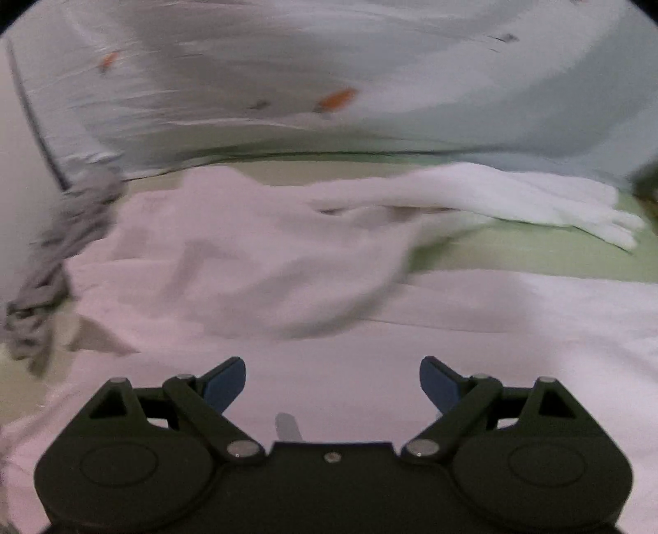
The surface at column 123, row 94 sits 21 inches from the camera.
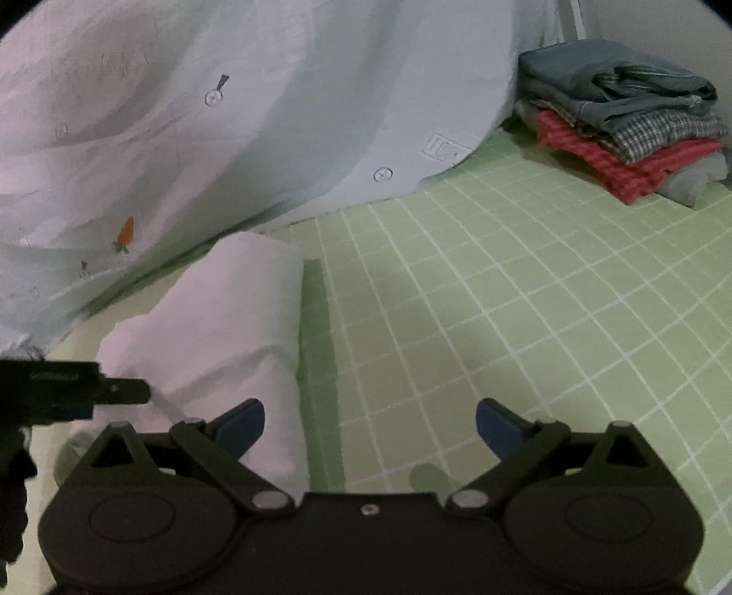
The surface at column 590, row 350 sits 8 inches from the camera.
